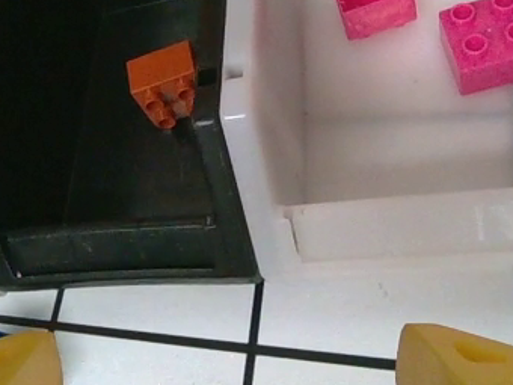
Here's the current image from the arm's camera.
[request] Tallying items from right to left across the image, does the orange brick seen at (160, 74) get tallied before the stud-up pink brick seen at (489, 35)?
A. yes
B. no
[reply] B
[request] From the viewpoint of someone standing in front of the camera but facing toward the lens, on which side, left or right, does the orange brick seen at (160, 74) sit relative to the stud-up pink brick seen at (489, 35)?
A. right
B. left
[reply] A
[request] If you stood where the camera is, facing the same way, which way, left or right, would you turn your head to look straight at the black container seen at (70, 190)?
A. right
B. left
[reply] B
